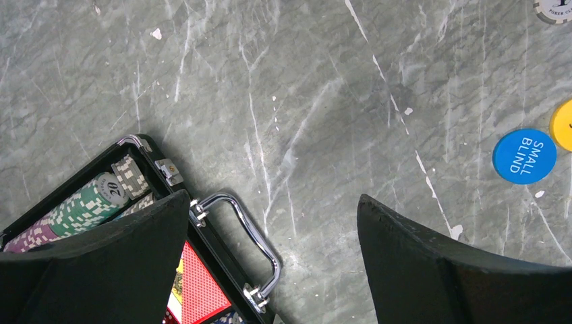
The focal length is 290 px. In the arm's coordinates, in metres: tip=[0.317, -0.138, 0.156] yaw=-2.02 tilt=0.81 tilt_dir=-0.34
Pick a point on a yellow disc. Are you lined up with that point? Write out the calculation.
Yellow disc: pixel (564, 141)
Spot straight below the gripper: (296, 169)
Error right in the picture ≈ 0.237 m
Error up in the picture ≈ 0.030 m
Picture right, in the arm's axes = (cos(yaw), sin(yaw)) = (cos(-2.02), sin(-2.02)) = (-0.434, -0.901)
Picture up, in the arm's axes = (-sin(yaw), cos(yaw)) = (0.901, -0.434)
Move = error right · picture right + error up · picture up = 0.237 · (-0.434, -0.901) + 0.030 · (0.901, -0.434) = (-0.076, -0.227) m
Target = tip + move = (0.317, -0.138) + (-0.076, -0.227) = (0.241, -0.365) m
Distance to move = √((-0.076)² + (-0.227)²) = 0.239 m
Lined up (within 0.02 m)? 0.239 ≥ 0.02, so no
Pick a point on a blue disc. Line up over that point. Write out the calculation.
Blue disc: pixel (525, 150)
Spot straight below the gripper: (296, 169)
Error right in the picture ≈ 0.206 m
Error up in the picture ≈ 0.022 m
Picture right, in the arm's axes = (cos(yaw), sin(yaw)) = (cos(-2.02), sin(-2.02)) = (-0.434, -0.901)
Picture up, in the arm's axes = (-sin(yaw), cos(yaw)) = (0.901, -0.434)
Move = error right · picture right + error up · picture up = 0.206 · (-0.434, -0.901) + 0.022 · (0.901, -0.434) = (-0.070, -0.195) m
Target = tip + move = (0.317, -0.138) + (-0.070, -0.195) = (0.247, -0.333) m
Distance to move = √((-0.070)² + (-0.195)²) = 0.207 m
Lined up before moving (within 0.02 m)? 0.207 ≥ 0.02, so no
